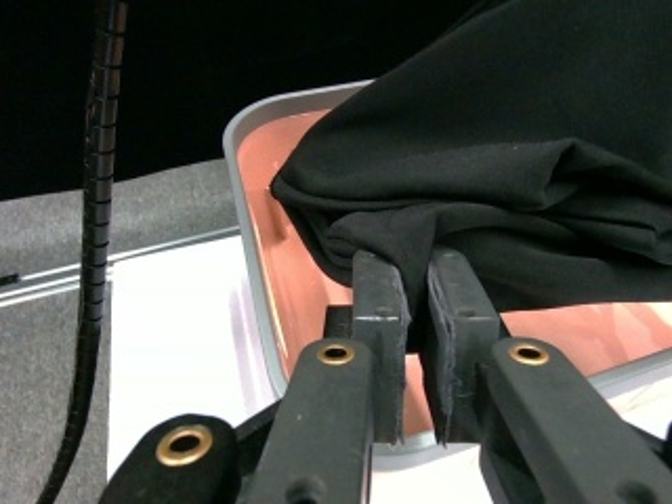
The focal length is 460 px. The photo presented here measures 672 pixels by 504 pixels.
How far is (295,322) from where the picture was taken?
0.259 m

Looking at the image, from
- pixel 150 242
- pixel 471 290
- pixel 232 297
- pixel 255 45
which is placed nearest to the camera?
pixel 471 290

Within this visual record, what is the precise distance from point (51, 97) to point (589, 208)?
3.973ft

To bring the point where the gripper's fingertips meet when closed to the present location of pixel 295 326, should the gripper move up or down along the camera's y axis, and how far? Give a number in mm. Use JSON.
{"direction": "down", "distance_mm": 35}

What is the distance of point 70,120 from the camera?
1095 mm

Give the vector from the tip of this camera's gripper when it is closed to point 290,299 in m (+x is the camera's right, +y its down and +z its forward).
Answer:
(-0.042, 0.021, 0.157)

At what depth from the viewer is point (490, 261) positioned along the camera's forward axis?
10.8 centimetres

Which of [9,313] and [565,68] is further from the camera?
[9,313]

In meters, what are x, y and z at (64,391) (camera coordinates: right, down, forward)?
(-0.545, 0.282, 0.953)

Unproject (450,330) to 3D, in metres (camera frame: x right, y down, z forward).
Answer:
(0.019, 0.013, 0.076)

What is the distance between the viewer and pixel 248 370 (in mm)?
242

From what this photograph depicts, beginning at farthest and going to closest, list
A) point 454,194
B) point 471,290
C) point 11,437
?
1. point 11,437
2. point 454,194
3. point 471,290

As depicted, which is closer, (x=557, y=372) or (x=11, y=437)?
(x=557, y=372)

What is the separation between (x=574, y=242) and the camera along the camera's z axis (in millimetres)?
110

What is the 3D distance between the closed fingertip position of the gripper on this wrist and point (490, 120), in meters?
0.055

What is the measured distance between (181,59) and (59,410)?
77.5 cm

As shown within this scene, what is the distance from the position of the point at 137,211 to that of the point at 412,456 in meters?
1.295

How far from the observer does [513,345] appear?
0.070 meters

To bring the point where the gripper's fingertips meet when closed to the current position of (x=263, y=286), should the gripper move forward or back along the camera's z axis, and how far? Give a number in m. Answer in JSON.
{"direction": "forward", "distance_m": 0.054}

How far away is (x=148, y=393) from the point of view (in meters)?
0.237

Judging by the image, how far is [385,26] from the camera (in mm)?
1034

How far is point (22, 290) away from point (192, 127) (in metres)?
0.562

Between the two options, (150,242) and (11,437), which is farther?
(150,242)

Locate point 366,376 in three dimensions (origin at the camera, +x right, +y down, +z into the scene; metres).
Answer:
(0.004, 0.018, 0.065)

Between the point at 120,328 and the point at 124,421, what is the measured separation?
0.057 meters

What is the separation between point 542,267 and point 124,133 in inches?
48.45

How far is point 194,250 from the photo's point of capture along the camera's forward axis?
0.991 ft
